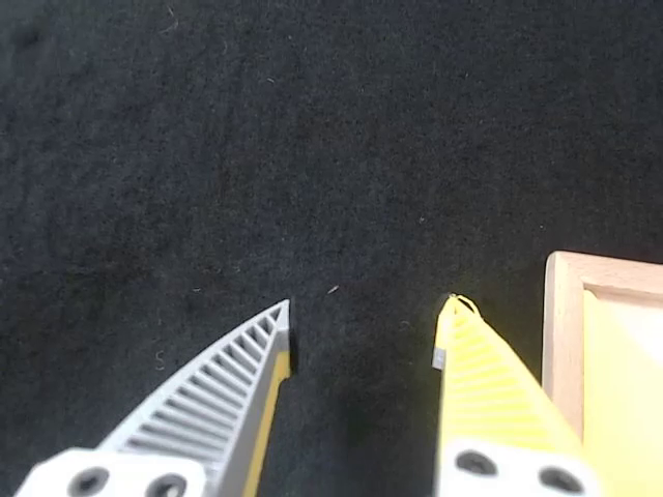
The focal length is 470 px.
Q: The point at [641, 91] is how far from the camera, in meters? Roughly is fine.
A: Roughly 0.17 meters from the viewpoint.
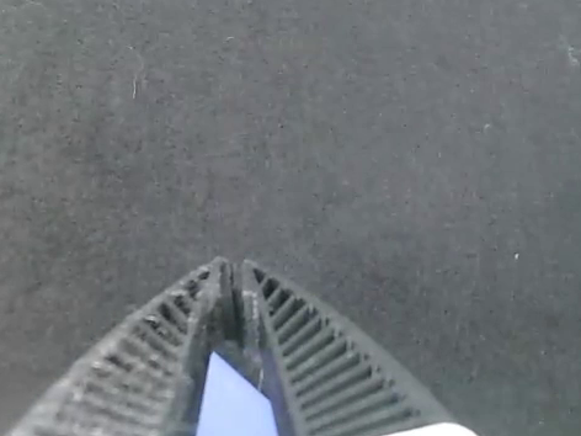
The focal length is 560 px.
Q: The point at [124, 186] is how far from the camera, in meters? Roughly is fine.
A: Roughly 0.18 meters from the viewpoint.
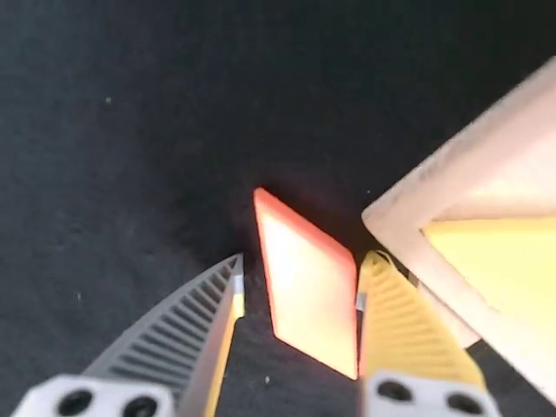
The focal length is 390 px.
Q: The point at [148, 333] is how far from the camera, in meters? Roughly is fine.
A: Roughly 0.09 meters from the viewpoint.
